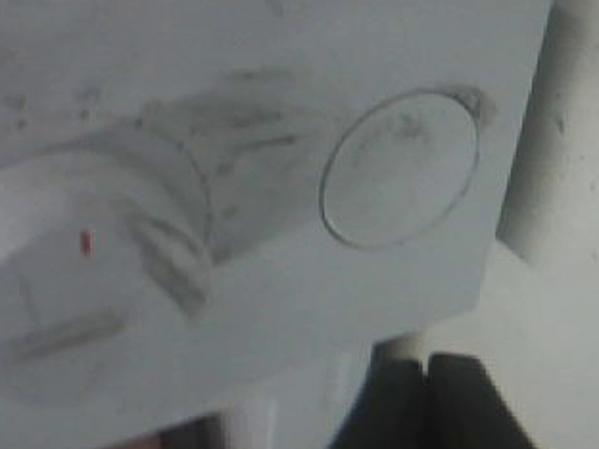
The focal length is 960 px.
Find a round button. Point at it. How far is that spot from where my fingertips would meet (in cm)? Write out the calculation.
Where the fingertips would meet: at (419, 429), depth ~ 12.0 cm
Round button: at (402, 167), depth ~ 17.9 cm
Ahead = object depth - fingertip depth = 17.9 - 12.0 = 5.9 cm
Right of the fingertips ~ -0.3 cm
Down from the fingertips ~ -3.4 cm
Distance = sqrt(ahead**2 + right**2 + down**2) = sqrt(5.9**2 + (-0.3)**2 + (-3.4)**2) = 6.8 cm
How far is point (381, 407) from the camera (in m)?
0.101
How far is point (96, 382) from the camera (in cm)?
14.4
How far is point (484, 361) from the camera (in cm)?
25.3
